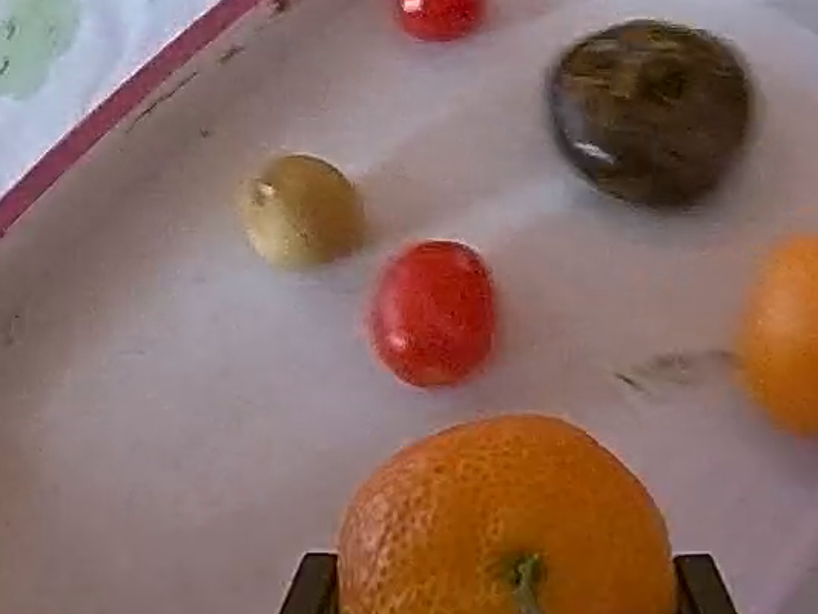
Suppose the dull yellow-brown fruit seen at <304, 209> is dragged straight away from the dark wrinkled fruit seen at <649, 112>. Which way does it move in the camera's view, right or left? left
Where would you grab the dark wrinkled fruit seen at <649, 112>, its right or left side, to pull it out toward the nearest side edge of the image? right
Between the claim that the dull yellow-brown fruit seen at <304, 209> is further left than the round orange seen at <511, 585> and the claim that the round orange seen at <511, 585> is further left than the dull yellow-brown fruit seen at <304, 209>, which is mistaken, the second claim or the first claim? the second claim
